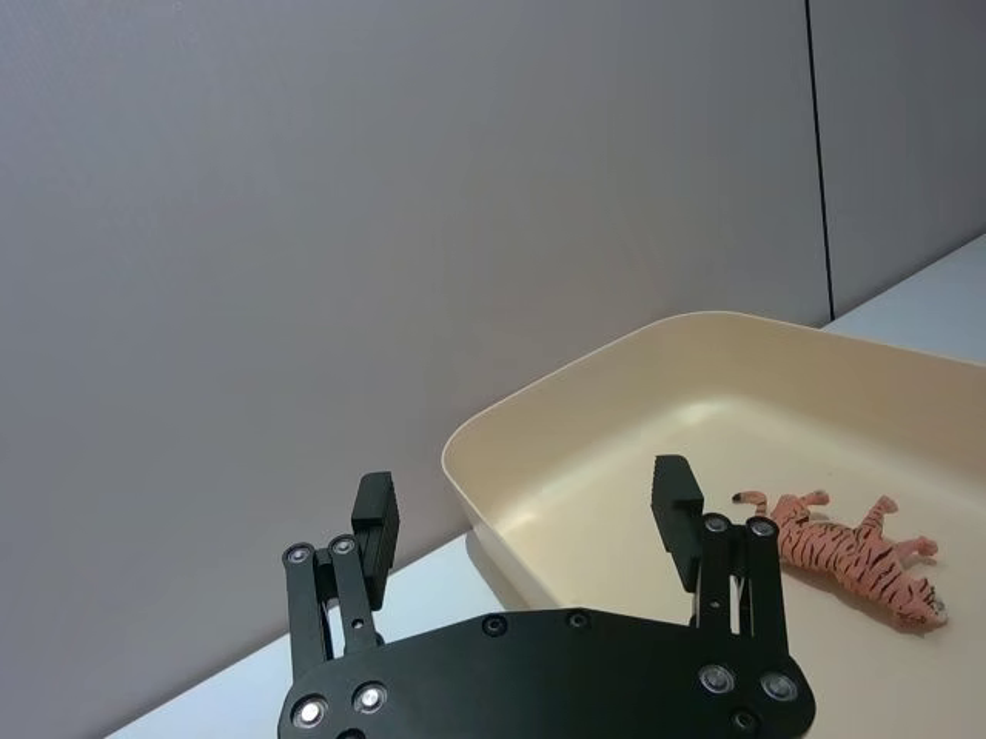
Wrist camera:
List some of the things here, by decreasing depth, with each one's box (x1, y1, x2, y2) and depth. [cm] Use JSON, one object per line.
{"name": "beige plastic bin", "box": [444, 313, 986, 739], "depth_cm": 43.0}
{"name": "orange tiger toy", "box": [733, 491, 947, 628], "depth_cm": 28.2}

